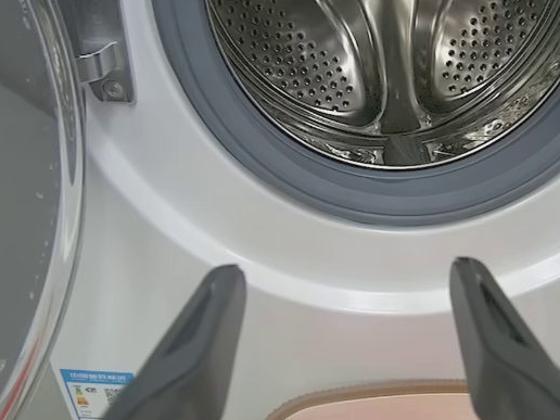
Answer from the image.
Estimate the camera's range to point column 189, row 112. Roughly is fine. Reply in plain English.
Point column 189, row 112 lies at roughly 0.36 m from the camera.
Taking depth into account, what's the distance between point column 347, row 177 and point column 98, row 289? Roughly is fine. Reply in plain English.
The real-world distance between point column 347, row 177 and point column 98, row 289 is approximately 0.21 m.
Tell me the distance between the camera and point column 347, row 177. Roughly is fine. Reply in plain English.
Point column 347, row 177 sits 0.40 m from the camera.
For point column 54, row 213 and point column 98, row 289, which is farther from the camera? Reply in plain English.
Of point column 54, row 213 and point column 98, row 289, the camera is farther from point column 98, row 289.
In this photo, does point column 358, row 37 lie less than 0.33 m from the point the shot was taken from?
no
